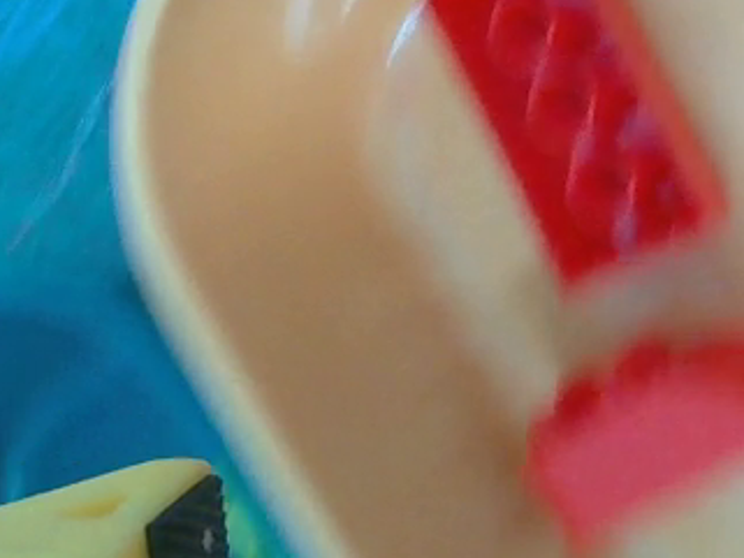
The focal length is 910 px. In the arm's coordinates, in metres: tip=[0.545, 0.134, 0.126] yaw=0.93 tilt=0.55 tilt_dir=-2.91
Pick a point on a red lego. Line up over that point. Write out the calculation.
Red lego: at (578, 105)
Where the gripper would land: (707, 291)
Gap right in the picture ≈ -0.019 m
Gap up in the picture ≈ 0.037 m
Picture right, in the arm's axes = (cos(yaw), sin(yaw)) = (cos(0.93), sin(0.93)) = (0.598, 0.802)
Picture up, in the arm's axes = (-sin(yaw), cos(yaw)) = (-0.802, 0.598)
Move = gap right × picture right + gap up × picture up = -0.019 × (0.598, 0.802) + 0.037 × (-0.802, 0.598) = (-0.041, 0.007) m
Target = tip + move = (0.545, 0.134) + (-0.041, 0.007) = (0.504, 0.141) m
Length of the move = √((-0.041)² + 0.007²) = 0.042 m
Lined up to begin with (within 0.02 m)? 0.042 ≥ 0.02, so no
